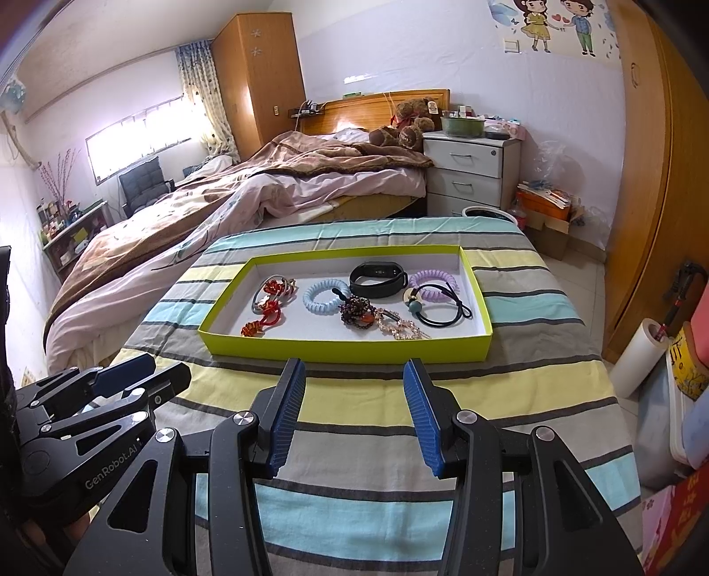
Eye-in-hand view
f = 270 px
1. distance from the jewelry at (359, 310) to the green tray at (346, 352) in centimeters? Just the number.
5.6
2. Depth estimate for the green tray at (346, 352), please. Report lengths in centimeters. Just the number.
22.5
3. From the patterned curtain at (200, 93), how far is point (169, 415) in centimeters? Just the number.
305.5
4. Compute the depth of point (254, 339) in camera coordinates. Report lengths in centimeters. Just the number.
23.2
5. Estimate depth: point (510, 252). Report lengths in centimeters. Just the number.
34.0
6. Say how much deeper the patterned curtain at (200, 93) sits than the jewelry at (359, 310). Report lengths in centimeters. Just the number.
158.4
